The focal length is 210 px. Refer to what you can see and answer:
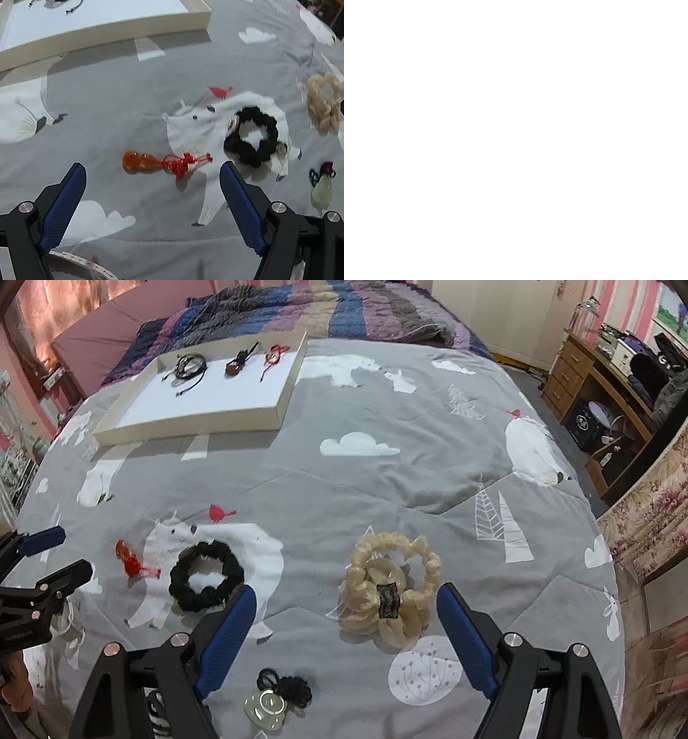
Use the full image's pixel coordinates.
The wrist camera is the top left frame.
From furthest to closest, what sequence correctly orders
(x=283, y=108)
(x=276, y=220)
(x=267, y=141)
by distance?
1. (x=283, y=108)
2. (x=267, y=141)
3. (x=276, y=220)

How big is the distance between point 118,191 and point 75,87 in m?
0.125

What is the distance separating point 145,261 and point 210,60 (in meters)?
0.236

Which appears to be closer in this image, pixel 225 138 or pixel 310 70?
pixel 225 138

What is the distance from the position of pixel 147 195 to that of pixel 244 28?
0.973ft

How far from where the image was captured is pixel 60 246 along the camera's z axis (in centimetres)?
14.5

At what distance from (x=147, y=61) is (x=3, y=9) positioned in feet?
0.967

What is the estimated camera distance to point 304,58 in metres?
0.293

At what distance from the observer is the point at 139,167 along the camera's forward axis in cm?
18.5

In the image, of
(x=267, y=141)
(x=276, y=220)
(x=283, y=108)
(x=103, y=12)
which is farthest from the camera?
(x=103, y=12)

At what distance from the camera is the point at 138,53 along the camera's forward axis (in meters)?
0.243

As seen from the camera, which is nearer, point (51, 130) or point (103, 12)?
point (51, 130)

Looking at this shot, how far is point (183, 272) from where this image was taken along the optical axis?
0.153 meters

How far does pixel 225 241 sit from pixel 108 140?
143 millimetres

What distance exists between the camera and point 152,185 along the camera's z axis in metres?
0.181

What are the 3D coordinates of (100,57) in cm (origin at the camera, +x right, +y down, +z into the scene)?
(-8.7, -10.0, 23.2)

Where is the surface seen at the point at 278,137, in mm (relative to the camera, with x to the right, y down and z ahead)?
(123, 0, 220)

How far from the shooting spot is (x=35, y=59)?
213mm

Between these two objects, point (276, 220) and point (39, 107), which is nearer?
point (276, 220)

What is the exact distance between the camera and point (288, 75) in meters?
0.268

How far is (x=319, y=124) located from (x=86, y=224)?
0.964 feet

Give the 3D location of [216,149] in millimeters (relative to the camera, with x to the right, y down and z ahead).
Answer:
(44, 9, 203)

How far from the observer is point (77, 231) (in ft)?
0.504
